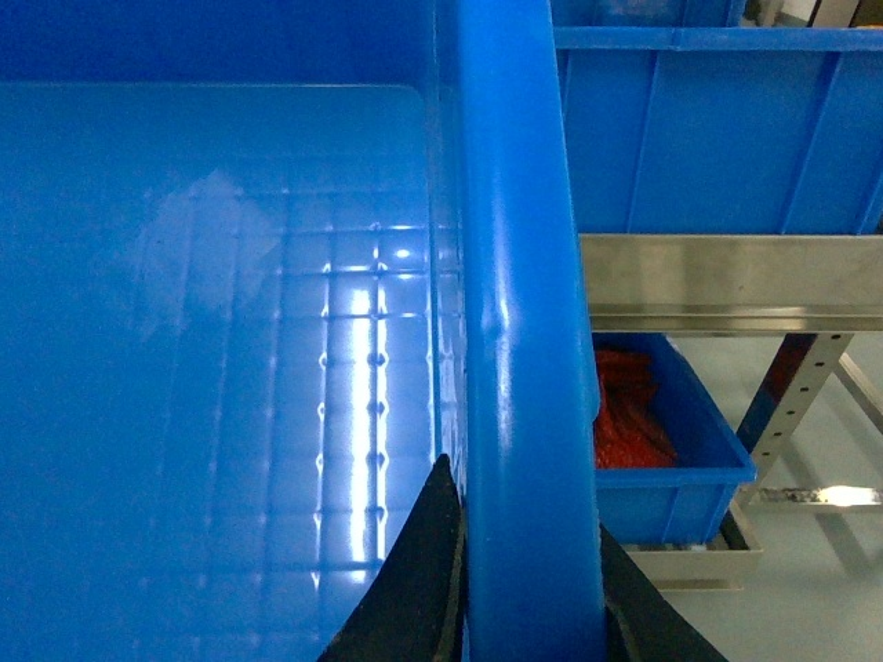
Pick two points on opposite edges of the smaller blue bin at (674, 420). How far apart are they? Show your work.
Physical size ≈ 33.3 cm
Edges: (673, 346), (677, 542)
Size in pixels = sqrt((677 - 673)^2 + (542 - 346)^2) = 196 px
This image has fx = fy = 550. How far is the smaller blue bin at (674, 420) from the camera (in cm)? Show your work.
Depth = focal length * physical size / size in pixels = 550 * 33.3 / 196 = 93.4 cm
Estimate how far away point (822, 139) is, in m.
0.437
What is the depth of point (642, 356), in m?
1.024
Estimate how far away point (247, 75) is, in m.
0.280
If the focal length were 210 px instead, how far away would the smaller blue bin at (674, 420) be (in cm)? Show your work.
Depth = focal length * physical size / size in pixels = 210 * 33.3 / 196 = 35.7 cm
